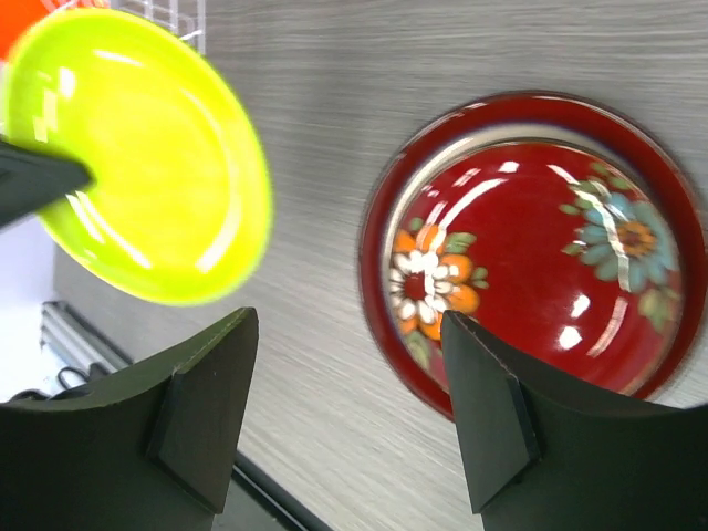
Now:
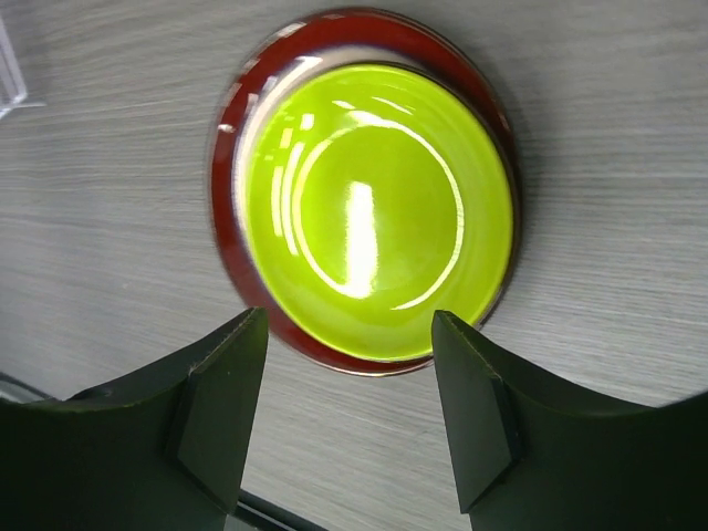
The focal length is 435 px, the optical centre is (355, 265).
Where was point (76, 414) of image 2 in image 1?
on the gripper
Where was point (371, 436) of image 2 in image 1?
[455, 492]
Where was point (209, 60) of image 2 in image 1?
[395, 103]
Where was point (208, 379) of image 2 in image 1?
on the gripper
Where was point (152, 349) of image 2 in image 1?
hidden
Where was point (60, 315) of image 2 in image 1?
hidden
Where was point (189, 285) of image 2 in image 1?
[307, 297]
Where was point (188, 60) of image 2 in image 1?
[374, 98]
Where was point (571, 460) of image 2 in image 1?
on the gripper
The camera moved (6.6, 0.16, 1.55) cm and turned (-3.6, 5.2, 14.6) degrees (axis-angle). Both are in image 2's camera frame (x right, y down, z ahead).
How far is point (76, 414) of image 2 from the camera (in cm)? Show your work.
In image 1: it moves with the camera, so can't triangulate
Estimated depth ≈ 4.8 cm
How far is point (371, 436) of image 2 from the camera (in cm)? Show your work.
In image 1: (455, 492)
Lens distortion: small
Corrected for the turn = (455, 492) rotated by (3.6, -5.2, -14.6) degrees = (460, 428)
Shift in x = 460 - 371 = 89 px
Pixels from centre = 460 - 355 = 105 px
Depth = (focal length * move right - pixels from centre * move ahead) / shift = (435 * 6.6 - 105 * 1.55) / 89 = (2871 - 162.75) / 89 = 2708.25 / 89 = 30.4 cm
